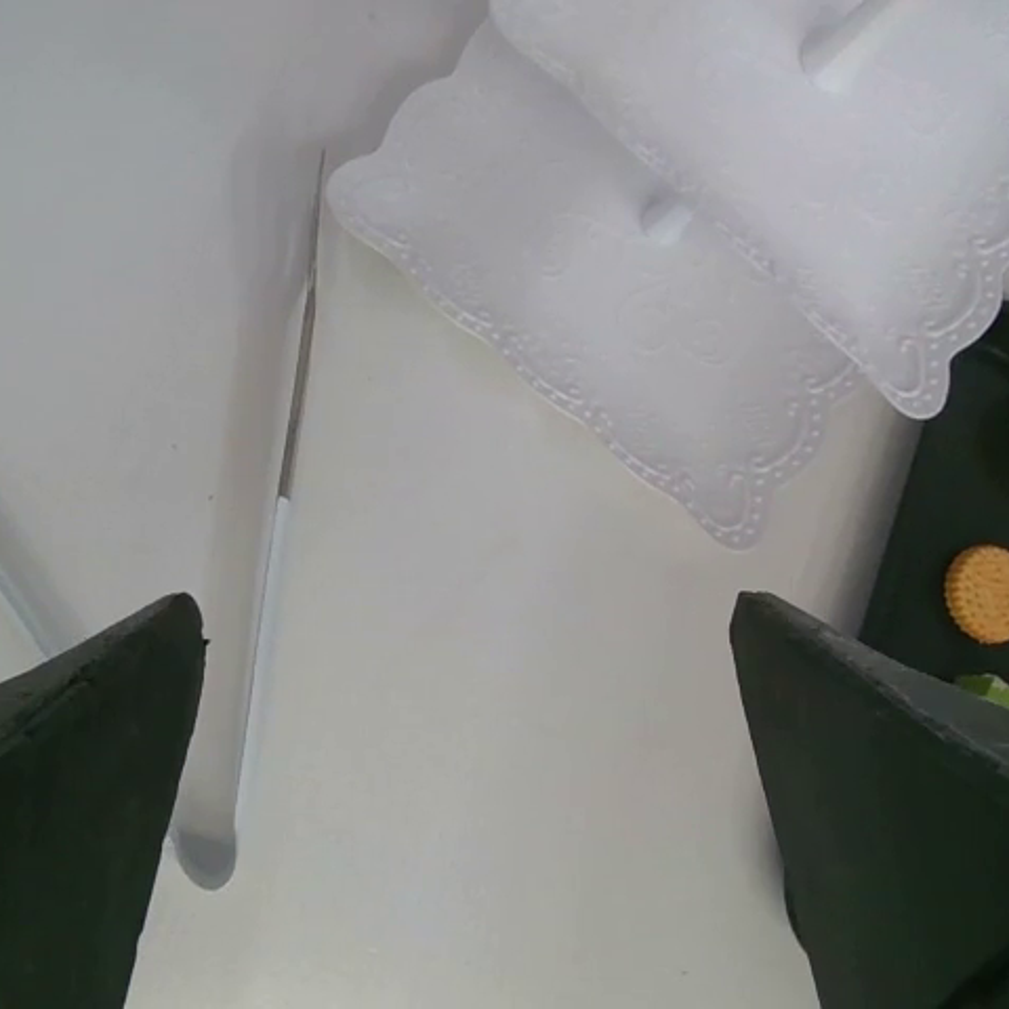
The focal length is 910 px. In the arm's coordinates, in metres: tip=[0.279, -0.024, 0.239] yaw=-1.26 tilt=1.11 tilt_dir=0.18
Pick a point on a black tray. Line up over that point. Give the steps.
Black tray: at (976, 499)
Spot straight below the gripper: (325, 667)
Offset right in the image ≈ 0.332 m
Offset up in the image ≈ 0.089 m
Image right, in the arm's axes = (cos(yaw), sin(yaw)) = (cos(-1.26), sin(-1.26)) = (0.306, -0.952)
Image up, in the arm's axes = (-sin(yaw), cos(yaw)) = (0.952, 0.306)
Move = offset right * image right + offset up * image up = 0.332 * (0.306, -0.952) + 0.089 * (0.952, 0.306) = (0.186, -0.289) m
Target = tip + move = (0.279, -0.024) + (0.186, -0.289) = (0.465, -0.313) m
Distance to move = sqrt(0.186^2 + (-0.289)^2) = 0.344 m
Lined up already (within 0.02 m)? 0.344 >= 0.02, so no
